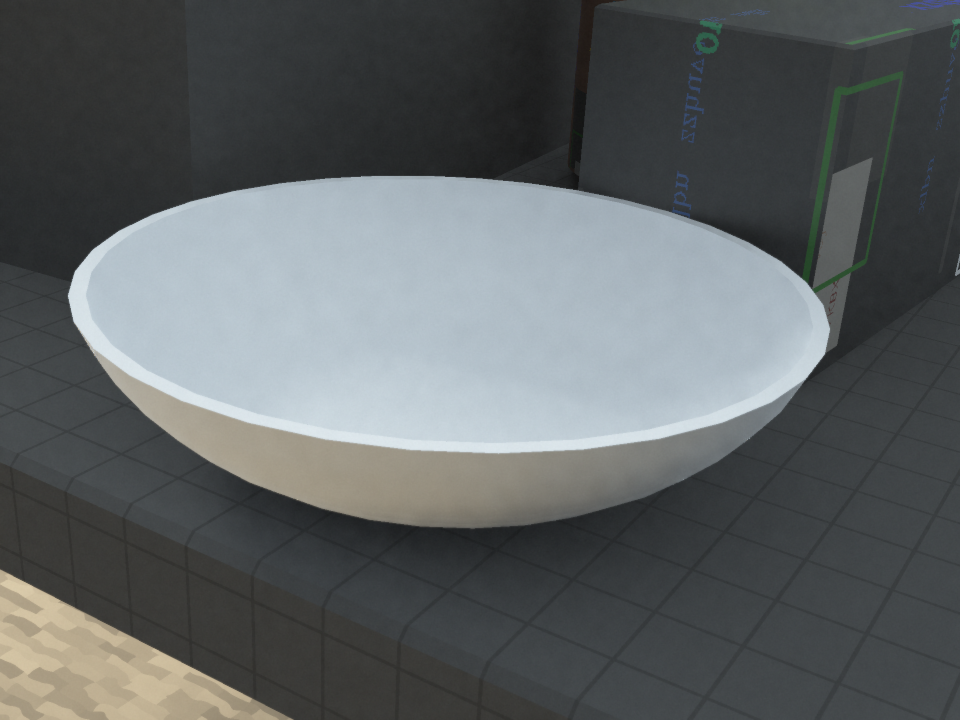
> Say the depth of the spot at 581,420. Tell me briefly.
252 millimeters from the camera.
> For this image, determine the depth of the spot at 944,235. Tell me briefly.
Around 335 millimeters.
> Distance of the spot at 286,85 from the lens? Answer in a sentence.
It's roughly 309 millimeters from the lens.
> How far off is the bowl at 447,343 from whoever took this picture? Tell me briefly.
284 millimeters or so.
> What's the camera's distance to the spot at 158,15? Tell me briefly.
274 millimeters or so.
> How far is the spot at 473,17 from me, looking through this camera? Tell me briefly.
Maybe 388 millimeters.
